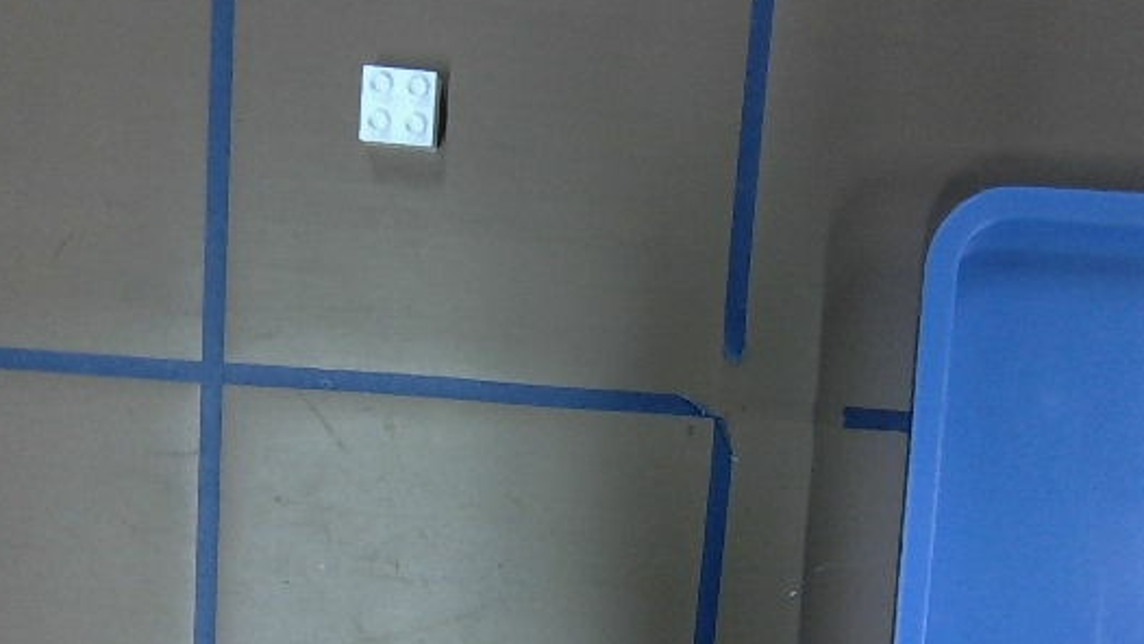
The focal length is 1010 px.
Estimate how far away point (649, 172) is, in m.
0.465
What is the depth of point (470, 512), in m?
0.483
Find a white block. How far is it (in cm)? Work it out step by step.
Position in the image: (396, 96)
Edges: (363, 104), (439, 110)
Size in the image = √((439 − 363)² + (110 − 104)²) = 76 px
Physical size ≈ 3.3 cm
Distance from the camera = focal length × physical size / size in the image = 1010 × 3.3 / 76 = 43.9 cm
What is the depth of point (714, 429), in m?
0.480
